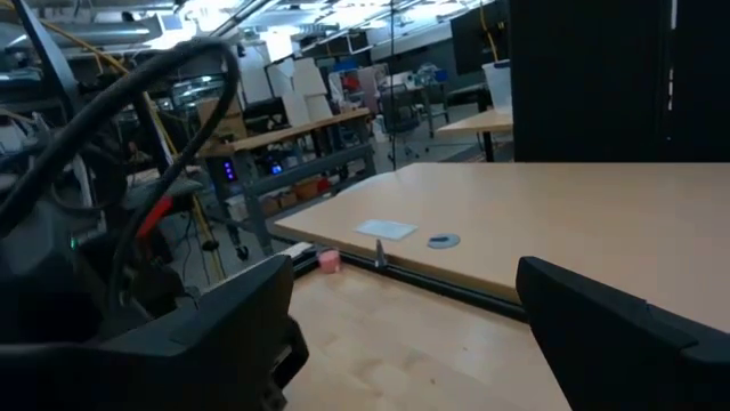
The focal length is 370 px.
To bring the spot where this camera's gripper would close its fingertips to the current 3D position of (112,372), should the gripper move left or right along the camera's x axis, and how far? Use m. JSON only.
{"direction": "left", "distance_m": 0.041}

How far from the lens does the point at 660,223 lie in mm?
692

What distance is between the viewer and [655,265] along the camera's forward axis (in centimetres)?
57.4

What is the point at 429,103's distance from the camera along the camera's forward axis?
5207mm

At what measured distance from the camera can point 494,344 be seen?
1.629ft

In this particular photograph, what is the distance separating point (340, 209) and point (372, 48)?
5.215 metres

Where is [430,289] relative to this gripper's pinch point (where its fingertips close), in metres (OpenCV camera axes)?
(0.100, 0.123, 0.541)

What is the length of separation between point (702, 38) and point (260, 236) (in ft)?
7.390

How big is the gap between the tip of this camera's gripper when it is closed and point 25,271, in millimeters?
180

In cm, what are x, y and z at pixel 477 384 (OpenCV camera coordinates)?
(13.1, 21.0, 44.1)

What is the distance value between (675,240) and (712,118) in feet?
2.412

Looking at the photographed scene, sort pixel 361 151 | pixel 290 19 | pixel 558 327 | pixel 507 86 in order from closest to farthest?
pixel 558 327 < pixel 507 86 < pixel 361 151 < pixel 290 19

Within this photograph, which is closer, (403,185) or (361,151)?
(403,185)

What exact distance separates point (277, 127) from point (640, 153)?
7.090 ft

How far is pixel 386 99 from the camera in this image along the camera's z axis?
522.3 centimetres

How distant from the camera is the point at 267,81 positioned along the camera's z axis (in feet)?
10.745

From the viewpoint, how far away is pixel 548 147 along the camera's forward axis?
1428 mm

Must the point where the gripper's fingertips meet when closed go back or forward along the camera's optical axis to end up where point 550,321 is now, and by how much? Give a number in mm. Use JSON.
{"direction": "back", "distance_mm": 19}

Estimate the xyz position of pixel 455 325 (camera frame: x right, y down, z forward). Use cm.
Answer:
(13.0, 17.4, 54.9)

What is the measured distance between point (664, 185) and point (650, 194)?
68 millimetres

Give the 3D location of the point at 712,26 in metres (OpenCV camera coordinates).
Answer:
(0.962, -0.506, 1.032)

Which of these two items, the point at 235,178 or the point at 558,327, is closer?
the point at 558,327

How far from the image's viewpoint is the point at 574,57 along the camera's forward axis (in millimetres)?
1288

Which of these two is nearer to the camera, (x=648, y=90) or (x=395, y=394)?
(x=395, y=394)

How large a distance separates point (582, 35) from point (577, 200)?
2.349 ft

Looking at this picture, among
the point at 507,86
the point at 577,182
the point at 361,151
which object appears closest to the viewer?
the point at 577,182

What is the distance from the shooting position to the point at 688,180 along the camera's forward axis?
845 mm
